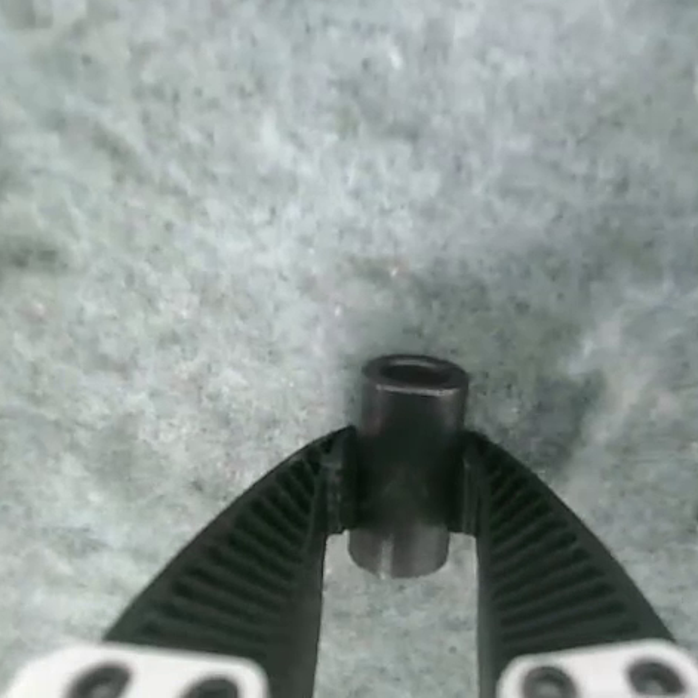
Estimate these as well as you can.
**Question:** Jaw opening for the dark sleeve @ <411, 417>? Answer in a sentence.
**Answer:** A gripper closing on the dark sleeve @ <411, 417> needs an opening of about 0.6 inches.

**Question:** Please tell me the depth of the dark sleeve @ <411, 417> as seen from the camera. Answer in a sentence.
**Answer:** Along the camera's viewing axis, the dark sleeve @ <411, 417> is 4.3 inches out.

